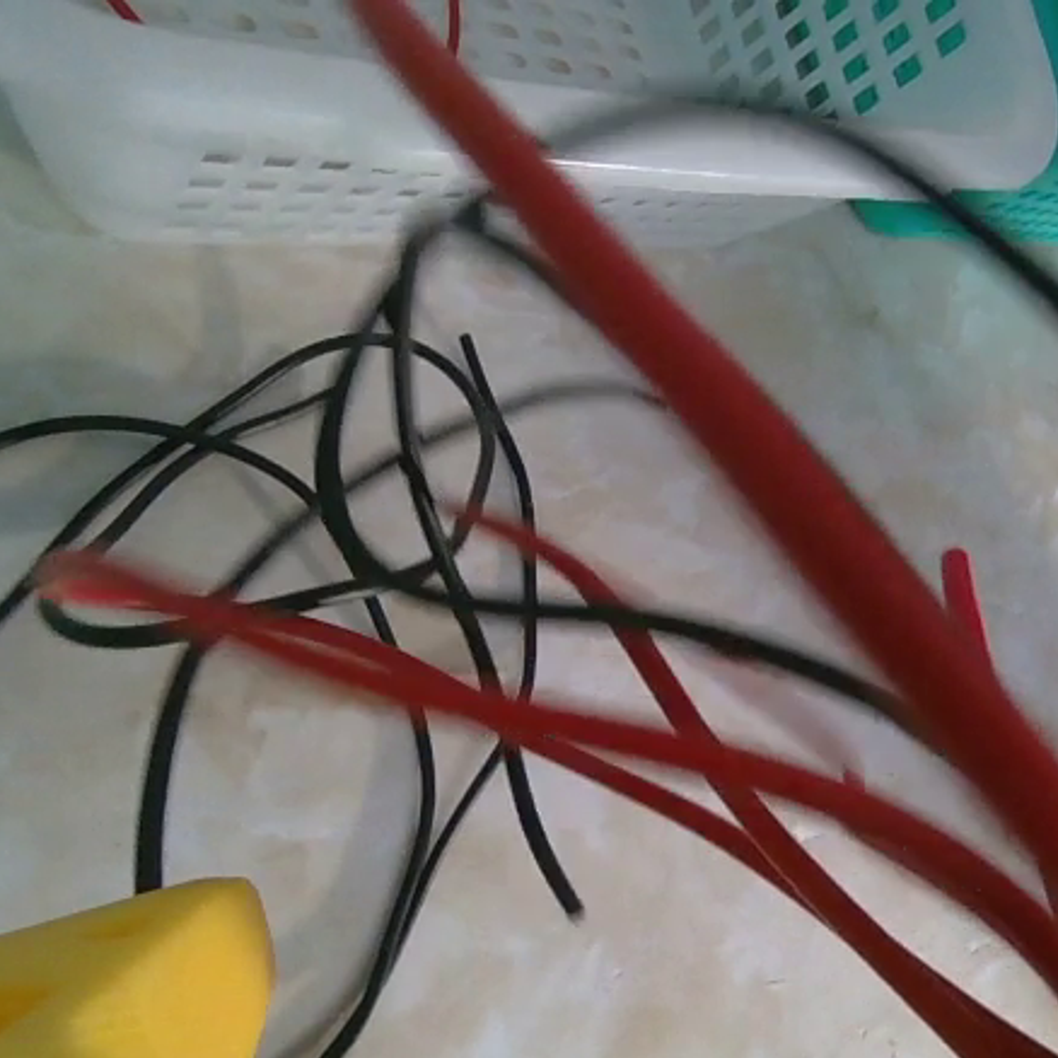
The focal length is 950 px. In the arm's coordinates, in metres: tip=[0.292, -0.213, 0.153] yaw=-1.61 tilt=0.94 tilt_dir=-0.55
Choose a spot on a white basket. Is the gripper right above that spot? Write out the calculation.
White basket: pixel (218, 119)
Where the gripper would land: (300, 914)
Error right in the picture ≈ -0.050 m
Error up in the picture ≈ 0.103 m
Picture right, in the arm's axes = (cos(yaw), sin(yaw)) = (cos(-1.61), sin(-1.61)) = (-0.039, -0.999)
Picture up, in the arm's axes = (-sin(yaw), cos(yaw)) = (0.999, -0.039)
Move = error right × picture right + error up × picture up = -0.050 × (-0.039, -0.999) + 0.103 × (0.999, -0.039) = (0.105, 0.046) m
Target = tip + move = (0.292, -0.213) + (0.105, 0.046) = (0.397, -0.167) m
Distance to move = √(0.105² + 0.046²) = 0.115 m
Lined up (within 0.02 m)? 0.115 ≥ 0.02, so no
